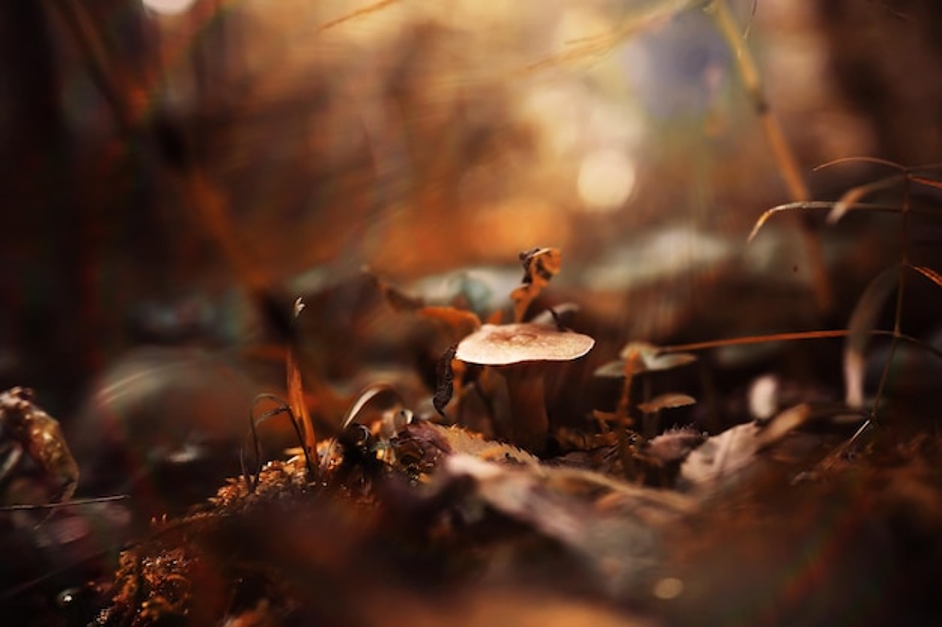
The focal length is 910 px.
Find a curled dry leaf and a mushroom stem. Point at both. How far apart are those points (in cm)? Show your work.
Curled dry leaf: pixel (738, 448), depth ≈ 22.7 cm
Mushroom stem: pixel (527, 406), depth ≈ 29.8 cm
Difference in the image plane ≈ 4.8 cm
Depth difference = 29.8 - 22.7 = 7.1 cm
Distance = √(difference in the image plane² + depth difference²) = √(4.8² + 7.1²) = 8.6 cm
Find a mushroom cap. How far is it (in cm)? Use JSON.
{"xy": [521, 345], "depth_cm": 26.4}
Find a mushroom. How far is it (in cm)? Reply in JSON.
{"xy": [524, 369], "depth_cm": 29.0}
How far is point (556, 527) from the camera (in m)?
0.193
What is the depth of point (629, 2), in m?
0.369
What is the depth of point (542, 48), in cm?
37.5
